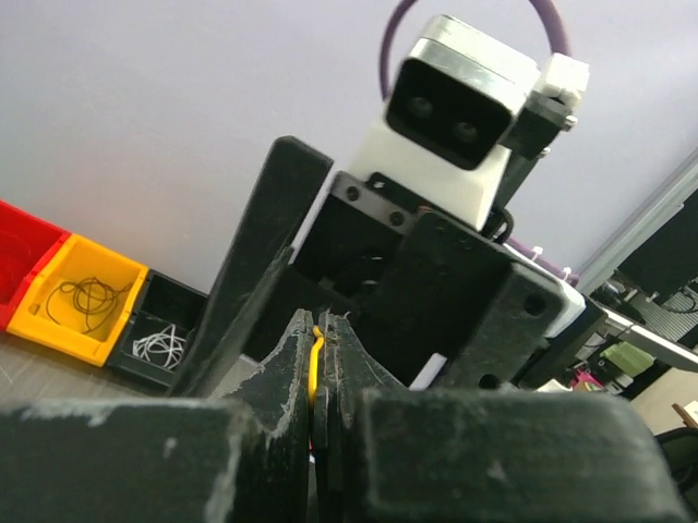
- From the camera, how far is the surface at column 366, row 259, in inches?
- 8 inches
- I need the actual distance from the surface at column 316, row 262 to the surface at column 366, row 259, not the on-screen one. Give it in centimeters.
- 2 centimeters
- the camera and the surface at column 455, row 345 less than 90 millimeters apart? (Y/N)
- N
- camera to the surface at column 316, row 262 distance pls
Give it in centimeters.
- 20 centimeters
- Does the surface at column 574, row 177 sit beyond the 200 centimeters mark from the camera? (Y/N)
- N
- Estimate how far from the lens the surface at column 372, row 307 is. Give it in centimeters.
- 20 centimeters
